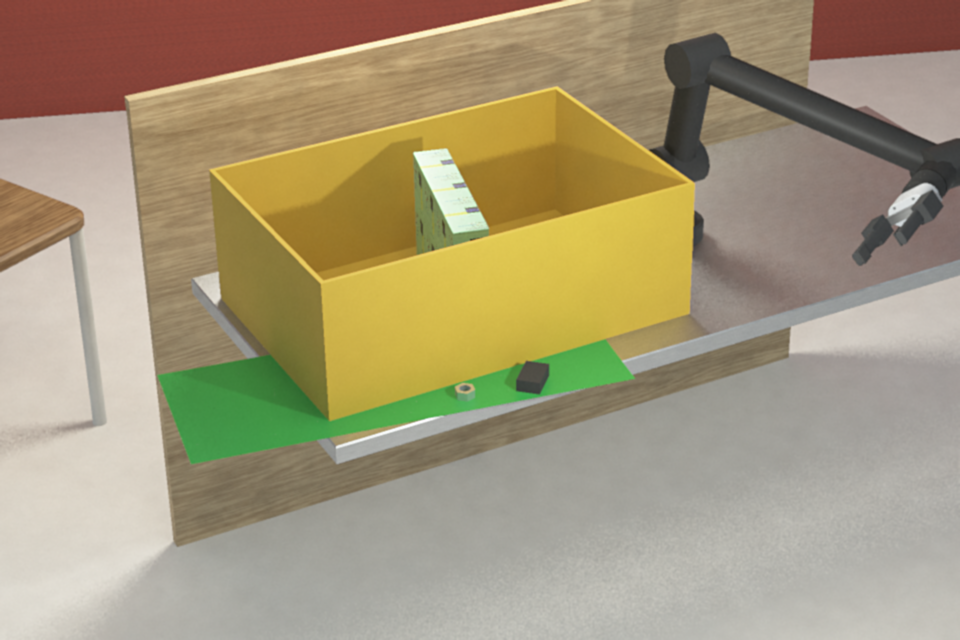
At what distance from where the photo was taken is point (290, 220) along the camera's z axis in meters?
3.232

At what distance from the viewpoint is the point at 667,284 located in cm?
312.9

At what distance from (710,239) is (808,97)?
330mm

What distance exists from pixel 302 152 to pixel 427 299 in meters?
0.399

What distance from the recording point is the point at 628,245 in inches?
120.40

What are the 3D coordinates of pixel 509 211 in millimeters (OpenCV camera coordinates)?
(48, -177, 3430)

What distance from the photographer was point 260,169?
3165 mm

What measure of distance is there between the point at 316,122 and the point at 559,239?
0.679m

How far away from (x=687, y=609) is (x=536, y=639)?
0.271m

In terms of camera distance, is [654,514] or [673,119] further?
[654,514]

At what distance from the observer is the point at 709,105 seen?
12.778 feet

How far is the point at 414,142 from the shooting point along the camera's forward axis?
3278 mm

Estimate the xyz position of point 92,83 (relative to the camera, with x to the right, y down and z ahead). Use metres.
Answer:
(-0.985, -0.601, 5.337)

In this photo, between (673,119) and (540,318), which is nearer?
(540,318)

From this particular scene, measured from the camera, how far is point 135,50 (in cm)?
530.9

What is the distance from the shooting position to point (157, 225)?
11.317ft

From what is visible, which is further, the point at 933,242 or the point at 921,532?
the point at 921,532
